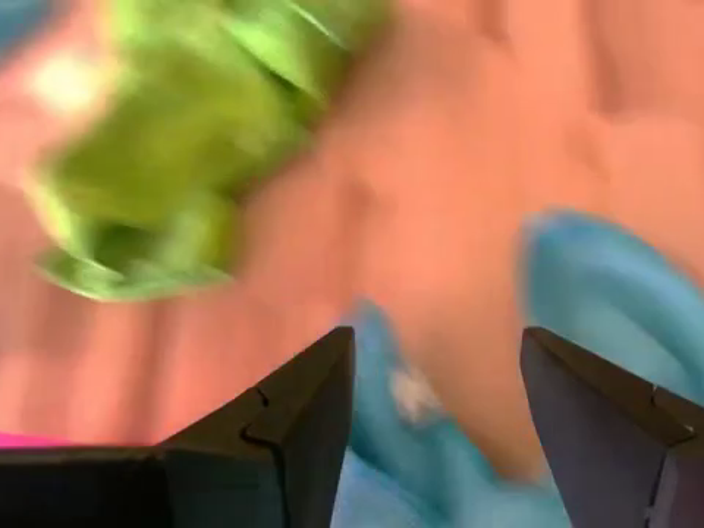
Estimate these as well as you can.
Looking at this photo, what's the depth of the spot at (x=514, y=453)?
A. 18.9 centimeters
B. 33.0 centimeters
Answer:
A
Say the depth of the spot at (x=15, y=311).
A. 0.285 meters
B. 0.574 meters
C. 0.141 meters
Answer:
A
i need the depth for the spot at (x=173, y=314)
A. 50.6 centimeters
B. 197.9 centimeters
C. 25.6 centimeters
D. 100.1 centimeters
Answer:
C
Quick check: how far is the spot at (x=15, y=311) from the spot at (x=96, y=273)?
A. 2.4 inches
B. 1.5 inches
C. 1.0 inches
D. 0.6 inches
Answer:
A
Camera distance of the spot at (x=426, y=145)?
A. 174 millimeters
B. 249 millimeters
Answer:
B
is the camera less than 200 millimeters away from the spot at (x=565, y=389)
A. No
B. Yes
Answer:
B
